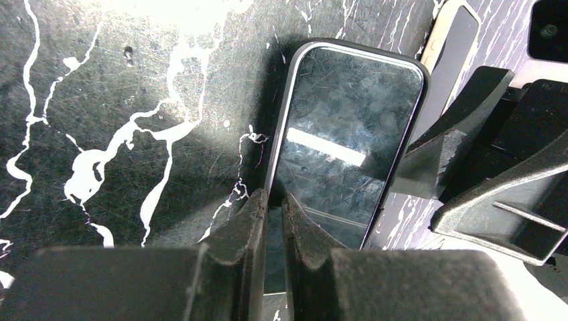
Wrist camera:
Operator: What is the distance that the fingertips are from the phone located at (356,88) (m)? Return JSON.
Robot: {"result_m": 0.067}
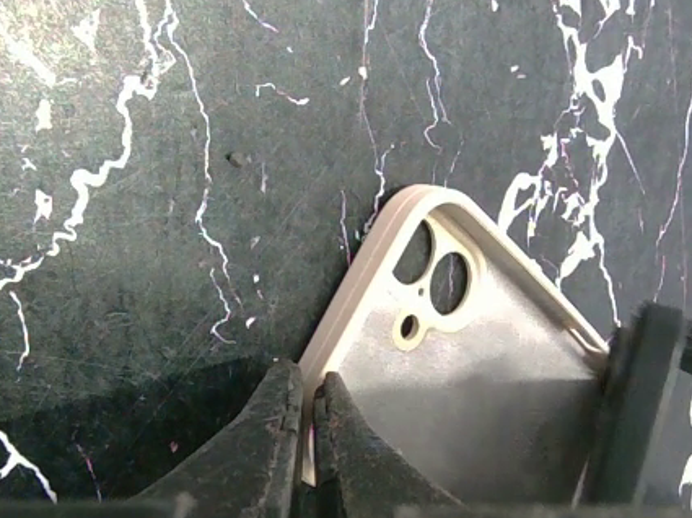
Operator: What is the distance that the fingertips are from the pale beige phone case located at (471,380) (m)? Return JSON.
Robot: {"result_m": 0.065}
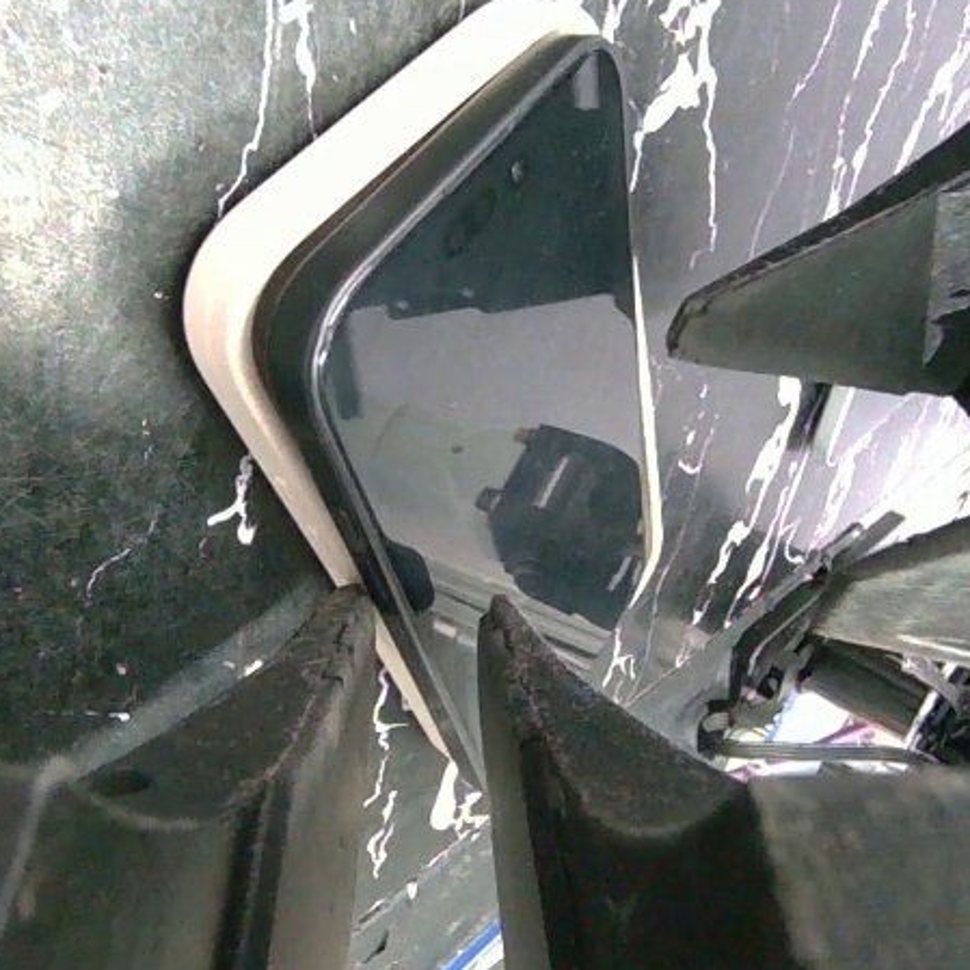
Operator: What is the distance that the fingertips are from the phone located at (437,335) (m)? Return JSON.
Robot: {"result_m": 0.048}
